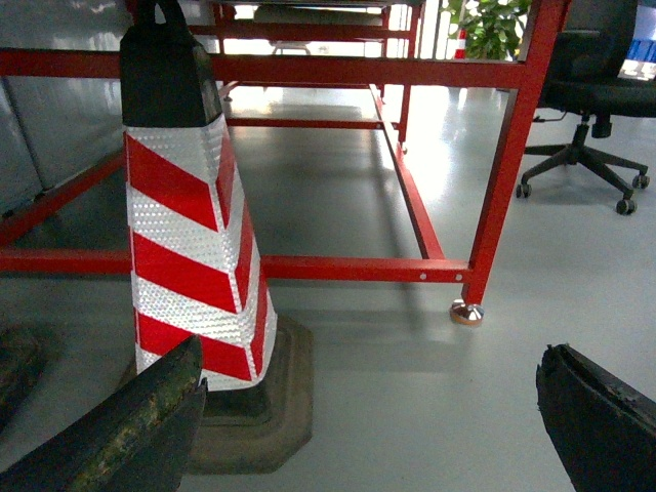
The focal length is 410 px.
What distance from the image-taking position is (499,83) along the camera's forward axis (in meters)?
0.686

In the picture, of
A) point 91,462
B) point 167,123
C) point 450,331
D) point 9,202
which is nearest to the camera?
point 91,462

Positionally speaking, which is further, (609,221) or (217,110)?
(609,221)

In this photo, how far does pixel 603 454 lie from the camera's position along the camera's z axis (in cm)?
7.6

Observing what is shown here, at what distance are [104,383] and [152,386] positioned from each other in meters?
0.859

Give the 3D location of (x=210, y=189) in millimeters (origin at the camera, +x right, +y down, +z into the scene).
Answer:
(-163, -85, 534)

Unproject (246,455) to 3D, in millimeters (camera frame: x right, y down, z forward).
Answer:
(-143, 325, 654)

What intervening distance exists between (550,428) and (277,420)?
0.676 m

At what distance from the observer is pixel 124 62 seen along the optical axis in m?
0.473

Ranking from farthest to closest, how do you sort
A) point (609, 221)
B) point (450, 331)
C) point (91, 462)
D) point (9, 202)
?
1. point (609, 221)
2. point (9, 202)
3. point (450, 331)
4. point (91, 462)

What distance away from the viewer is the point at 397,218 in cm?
145.5

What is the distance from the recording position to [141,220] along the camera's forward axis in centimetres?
54.5

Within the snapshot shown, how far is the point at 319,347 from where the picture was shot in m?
0.894

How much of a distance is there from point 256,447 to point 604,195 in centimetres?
170.3

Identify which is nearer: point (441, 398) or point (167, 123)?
point (167, 123)

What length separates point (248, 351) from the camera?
643mm

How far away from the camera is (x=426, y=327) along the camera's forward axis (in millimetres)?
959

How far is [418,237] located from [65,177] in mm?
1270

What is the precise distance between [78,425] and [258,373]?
2.064ft

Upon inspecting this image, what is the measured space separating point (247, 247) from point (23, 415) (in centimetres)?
52.3

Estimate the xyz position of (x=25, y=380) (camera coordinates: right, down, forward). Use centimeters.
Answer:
(-57.6, 23.7, 75.6)

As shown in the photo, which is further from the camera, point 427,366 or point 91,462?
point 427,366

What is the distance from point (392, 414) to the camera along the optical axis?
755 millimetres
